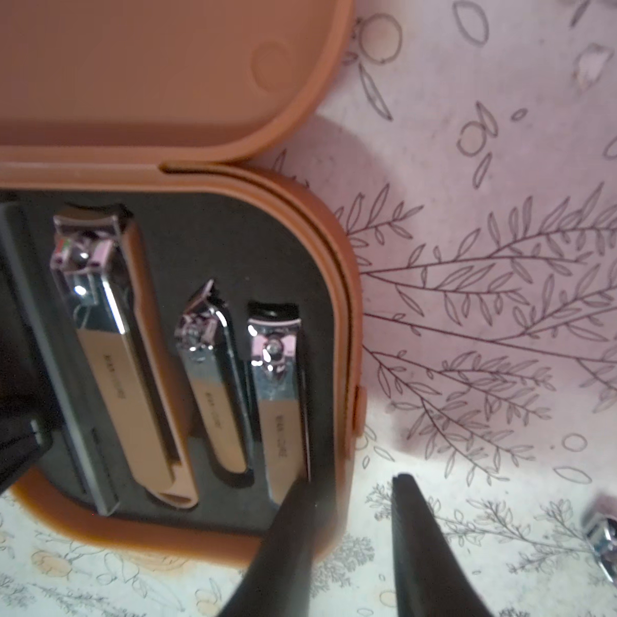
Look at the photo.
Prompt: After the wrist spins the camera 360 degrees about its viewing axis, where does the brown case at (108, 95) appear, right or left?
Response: left

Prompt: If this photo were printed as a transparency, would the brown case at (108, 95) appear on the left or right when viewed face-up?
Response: left

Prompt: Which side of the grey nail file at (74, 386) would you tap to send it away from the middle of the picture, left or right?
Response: right

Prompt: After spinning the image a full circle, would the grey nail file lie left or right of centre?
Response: left

